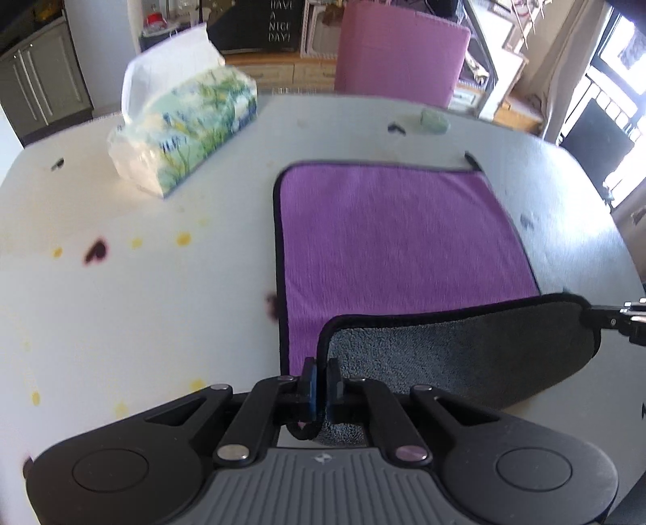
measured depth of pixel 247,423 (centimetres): 7.1
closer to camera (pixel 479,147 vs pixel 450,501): pixel 450,501
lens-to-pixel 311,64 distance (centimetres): 146.0
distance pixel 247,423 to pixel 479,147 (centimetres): 49.9
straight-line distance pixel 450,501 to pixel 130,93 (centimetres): 34.7
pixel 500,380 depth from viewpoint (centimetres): 19.6
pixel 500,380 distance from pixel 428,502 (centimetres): 19.5
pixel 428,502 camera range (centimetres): 4.3
